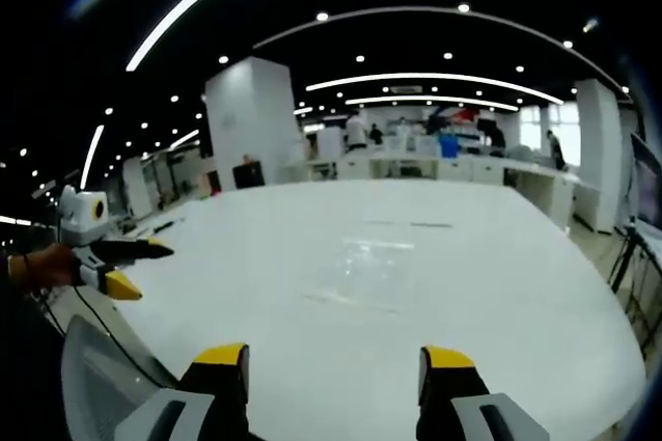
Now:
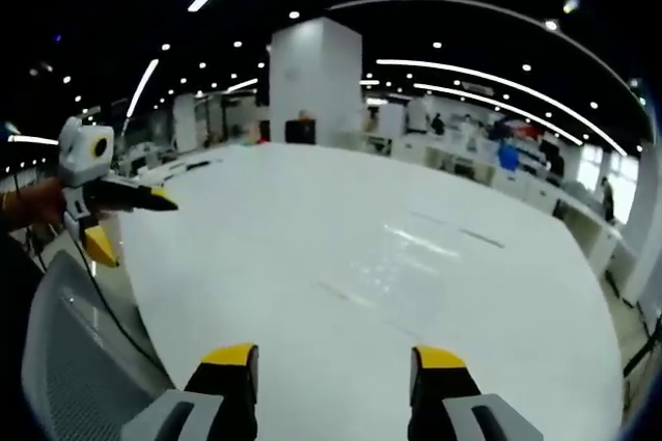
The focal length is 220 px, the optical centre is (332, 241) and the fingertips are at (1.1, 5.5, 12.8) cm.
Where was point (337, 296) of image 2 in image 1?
[323, 303]
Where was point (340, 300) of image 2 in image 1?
[327, 305]
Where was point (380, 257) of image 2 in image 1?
[350, 265]
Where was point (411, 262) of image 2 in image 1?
[379, 261]
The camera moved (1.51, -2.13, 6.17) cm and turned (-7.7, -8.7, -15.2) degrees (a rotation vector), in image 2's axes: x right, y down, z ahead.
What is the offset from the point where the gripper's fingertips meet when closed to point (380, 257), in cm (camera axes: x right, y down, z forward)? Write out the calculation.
Match in image 1: (350, 265)
Lens distortion: too large to triangulate
Depth by eye ≈ 36.9 cm
Right of the camera ≈ 8.2 cm
Down from the camera ≈ 2.8 cm
From the fingertips = (right, down, depth) - fingertips = (8.2, 2.8, 36.9) - (1.1, 5.5, 12.8) = (7.1, -2.7, 24.1) cm
Between the fingers? no
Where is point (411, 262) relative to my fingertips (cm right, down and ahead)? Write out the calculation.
Match in image 1: (379, 261)
Lens distortion: small
Corrected for the turn = (379, 261) rotated by (7.7, 8.7, 15.2) degrees = (411, 248)
Parallax in y = 248 - 262 = -14 px
Pixels from centre = 248 - 241 = 7 px
Depth = (focal length · move down - pixels from centre · move ahead) / parallax = (220 · (-2.13) - 7 · 6.17) / (-14) = (-468.6 - 43.19) / (-14) = -511.79 / (-14) = 36.6 cm
Right of the camera ≈ 13.9 cm
Down from the camera ≈ 3.6 cm
From the fingertips = (right, down, depth) - fingertips = (13.9, 3.6, 36.6) - (1.1, 5.5, 12.8) = (12.8, -1.9, 23.8) cm
Between the fingers? no
